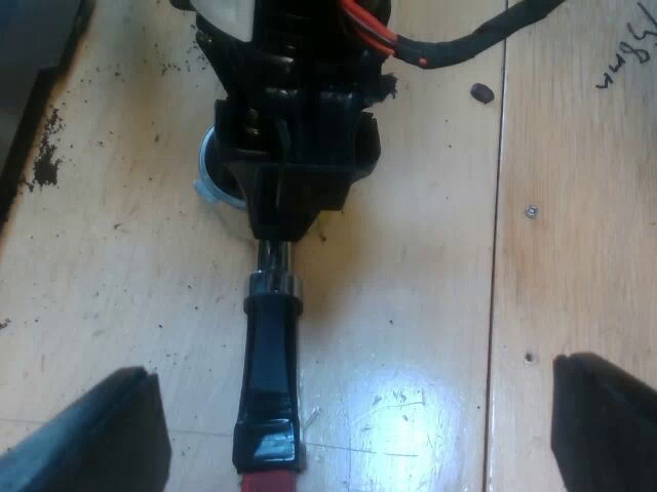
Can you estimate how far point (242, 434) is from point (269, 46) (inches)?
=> 6.0 inches
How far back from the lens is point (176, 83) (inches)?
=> 13.3 inches
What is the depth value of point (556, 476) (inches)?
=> 10.0 inches
